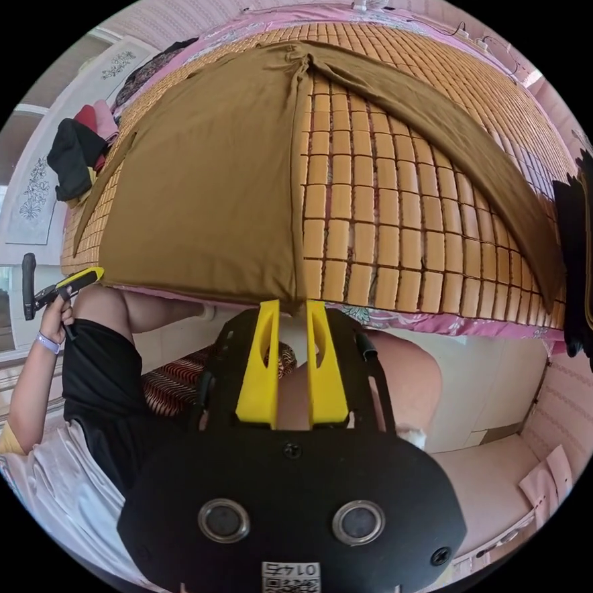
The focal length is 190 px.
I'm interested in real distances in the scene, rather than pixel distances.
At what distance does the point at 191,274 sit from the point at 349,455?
24.4 cm

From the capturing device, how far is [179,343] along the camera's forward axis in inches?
34.97

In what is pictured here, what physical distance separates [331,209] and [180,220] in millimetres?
202

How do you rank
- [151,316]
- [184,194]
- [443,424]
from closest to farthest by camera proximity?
[184,194], [151,316], [443,424]

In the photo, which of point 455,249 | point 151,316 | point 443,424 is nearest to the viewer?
point 455,249

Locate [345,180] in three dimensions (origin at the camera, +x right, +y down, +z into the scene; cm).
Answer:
(5.1, -12.1, 17.3)

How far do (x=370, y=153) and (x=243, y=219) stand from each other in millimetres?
161

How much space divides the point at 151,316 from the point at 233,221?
0.542 meters

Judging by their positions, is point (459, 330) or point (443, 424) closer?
point (459, 330)

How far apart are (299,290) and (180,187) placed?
23.7cm

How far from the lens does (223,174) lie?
203 millimetres

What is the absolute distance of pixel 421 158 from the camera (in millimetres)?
151

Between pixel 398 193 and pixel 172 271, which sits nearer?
pixel 398 193

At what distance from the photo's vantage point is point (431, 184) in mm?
152

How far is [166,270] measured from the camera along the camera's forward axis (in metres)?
0.231

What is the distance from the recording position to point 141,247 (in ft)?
0.803

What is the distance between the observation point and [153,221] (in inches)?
9.32

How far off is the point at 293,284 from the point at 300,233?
5.1 cm

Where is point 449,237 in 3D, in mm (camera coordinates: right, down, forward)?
(156, -61, 150)

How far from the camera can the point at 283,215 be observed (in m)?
0.185

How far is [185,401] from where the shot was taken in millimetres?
301

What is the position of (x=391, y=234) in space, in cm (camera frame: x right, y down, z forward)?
(9.3, -6.1, 16.5)
